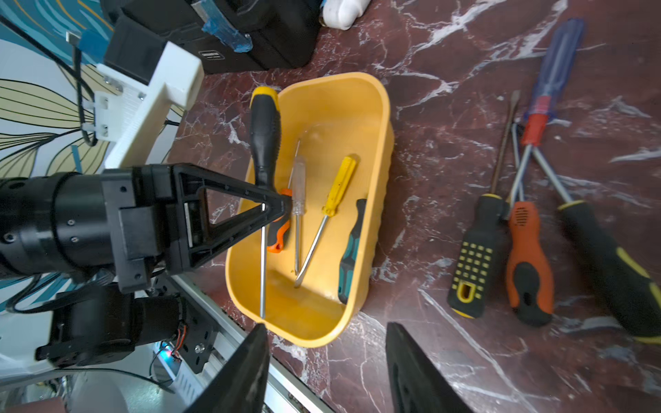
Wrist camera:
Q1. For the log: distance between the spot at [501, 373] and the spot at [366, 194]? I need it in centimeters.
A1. 18.1 centimeters.

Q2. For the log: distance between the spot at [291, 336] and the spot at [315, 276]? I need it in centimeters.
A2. 7.9 centimeters.

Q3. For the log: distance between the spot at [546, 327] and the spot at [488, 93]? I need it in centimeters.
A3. 19.3 centimeters.

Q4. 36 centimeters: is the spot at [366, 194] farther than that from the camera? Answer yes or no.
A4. No.

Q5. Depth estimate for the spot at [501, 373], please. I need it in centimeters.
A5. 18.0 centimeters.

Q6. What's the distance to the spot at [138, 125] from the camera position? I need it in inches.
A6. 5.5 inches.

